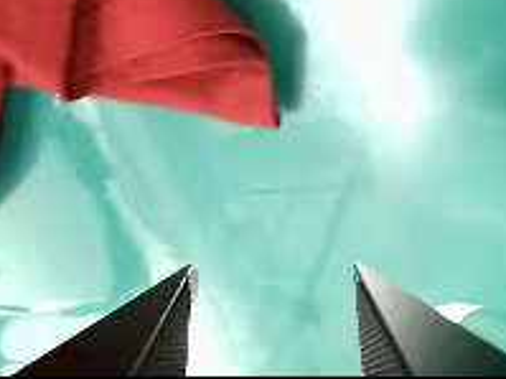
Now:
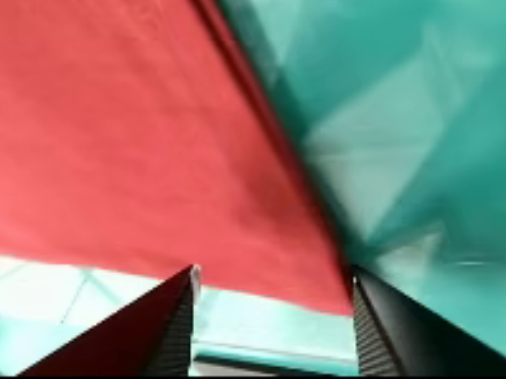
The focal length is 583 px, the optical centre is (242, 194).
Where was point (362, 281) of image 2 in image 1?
on the gripper
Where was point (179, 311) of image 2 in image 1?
on the gripper
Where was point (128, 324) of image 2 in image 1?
on the gripper
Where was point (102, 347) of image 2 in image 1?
on the gripper
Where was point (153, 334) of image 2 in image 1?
on the gripper
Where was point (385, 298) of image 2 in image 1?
on the gripper
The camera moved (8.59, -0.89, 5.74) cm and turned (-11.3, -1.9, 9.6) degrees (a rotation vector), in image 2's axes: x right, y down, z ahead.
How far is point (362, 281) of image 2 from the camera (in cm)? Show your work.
Same point in image 1: it moves with the camera, so can't triangulate
Estimated depth ≈ 15.2 cm
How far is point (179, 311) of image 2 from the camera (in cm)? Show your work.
Same point in image 1: it moves with the camera, so can't triangulate
Estimated depth ≈ 14.2 cm
